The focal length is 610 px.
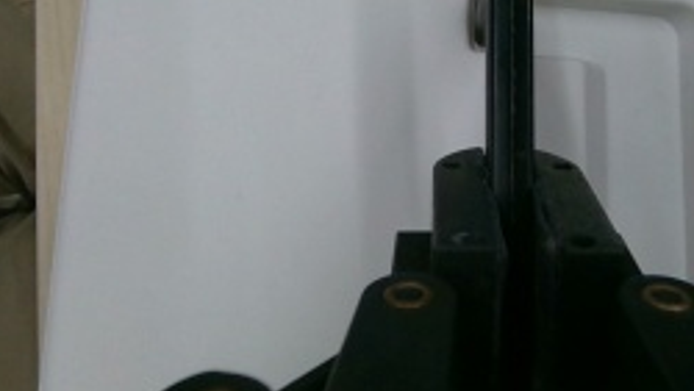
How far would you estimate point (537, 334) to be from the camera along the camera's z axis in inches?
3.21

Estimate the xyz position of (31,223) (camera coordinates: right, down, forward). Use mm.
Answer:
(-231, 19, 491)

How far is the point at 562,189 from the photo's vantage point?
0.294 feet

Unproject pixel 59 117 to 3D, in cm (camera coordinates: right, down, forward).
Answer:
(-15.4, -4.3, 35.2)

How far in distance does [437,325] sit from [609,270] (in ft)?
0.078

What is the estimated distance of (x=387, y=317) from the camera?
0.070 metres

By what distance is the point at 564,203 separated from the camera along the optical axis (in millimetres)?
85

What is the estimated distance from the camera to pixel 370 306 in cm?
7.2

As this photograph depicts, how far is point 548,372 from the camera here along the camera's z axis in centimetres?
7.8

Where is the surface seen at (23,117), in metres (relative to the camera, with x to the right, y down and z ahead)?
(-0.225, -0.056, 0.462)

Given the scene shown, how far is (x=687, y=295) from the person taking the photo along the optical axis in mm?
68

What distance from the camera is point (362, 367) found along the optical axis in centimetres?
6.2

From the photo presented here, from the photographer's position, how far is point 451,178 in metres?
0.101

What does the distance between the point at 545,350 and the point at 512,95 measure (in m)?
0.038

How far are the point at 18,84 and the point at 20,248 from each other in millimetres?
115

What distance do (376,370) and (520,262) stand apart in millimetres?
36
